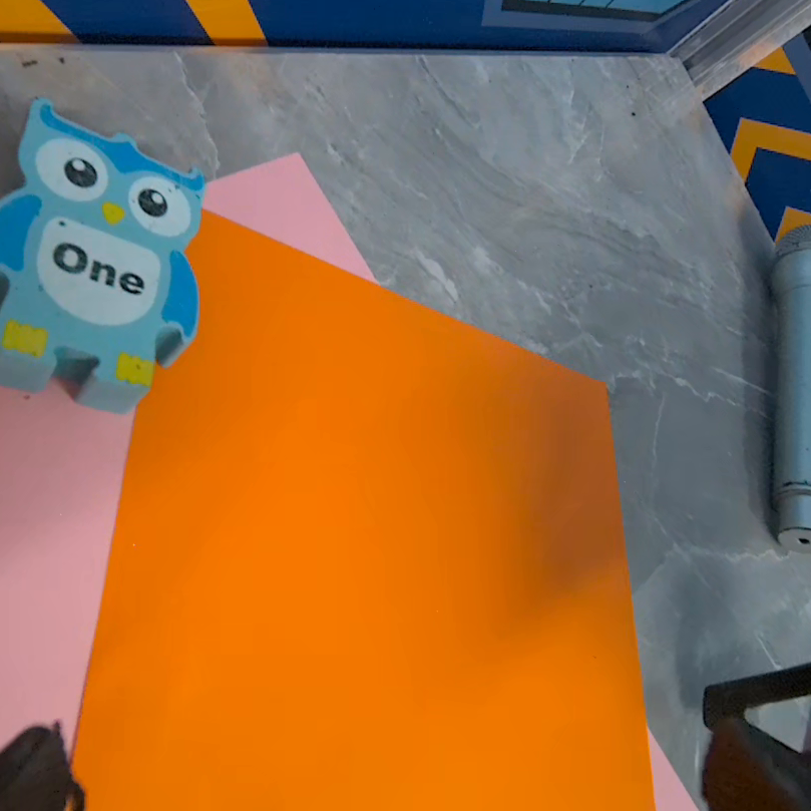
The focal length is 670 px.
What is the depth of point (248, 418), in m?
0.201
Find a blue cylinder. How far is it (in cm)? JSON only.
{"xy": [810, 258], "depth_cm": 45.7}
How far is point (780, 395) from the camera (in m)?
0.412
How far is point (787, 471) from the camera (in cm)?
37.7
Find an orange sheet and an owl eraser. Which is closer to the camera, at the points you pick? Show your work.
Orange sheet: at (363, 755), depth ≈ 18.9 cm
Owl eraser: at (75, 258), depth ≈ 16.7 cm
Depths: 16.7 < 18.9
Closer: owl eraser
